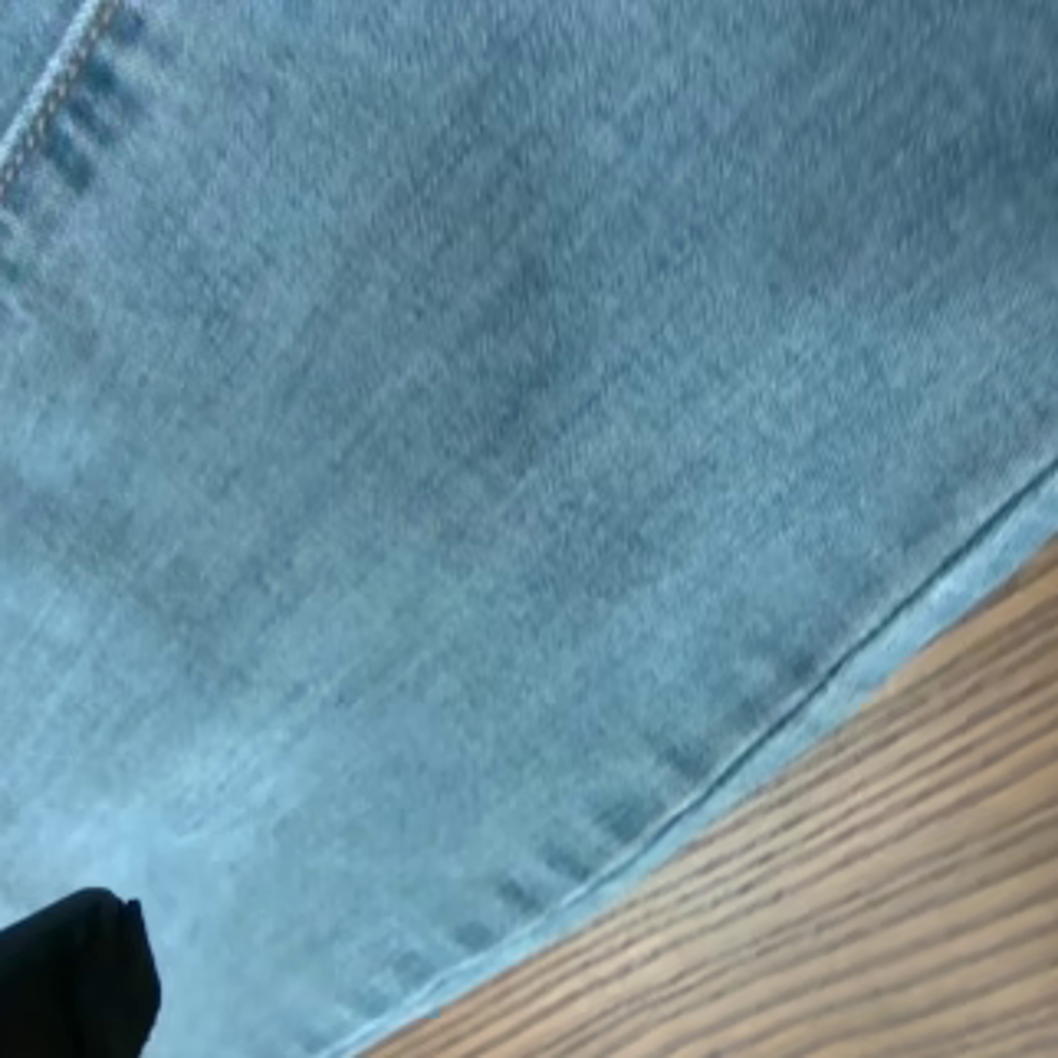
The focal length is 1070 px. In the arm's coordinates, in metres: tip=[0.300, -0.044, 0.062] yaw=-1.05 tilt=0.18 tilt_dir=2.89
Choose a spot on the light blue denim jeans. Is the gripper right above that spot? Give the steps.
Light blue denim jeans: at (464, 356)
Going straight down, the gripper lands at: (708, 528)
Offset right in the picture: about -0.034 m
Offset up in the picture: about 0.025 m
Picture right, in the arm's axes = (cos(yaw), sin(yaw)) = (cos(-1.05), sin(-1.05)) = (0.498, -0.867)
Picture up, in the arm's axes = (-sin(yaw), cos(yaw)) = (0.867, 0.498)
Move = offset right * picture right + offset up * picture up = -0.034 * (0.498, -0.867) + 0.025 * (0.867, 0.498) = (0.005, 0.042) m
New position = tip + move = (0.300, -0.044) + (0.005, 0.042) = (0.305, -0.002) m
Distance to move = sqrt(0.005^2 + 0.042^2) = 0.042 m
Lined up (within 0.02 m)? 0.042 >= 0.02, so no
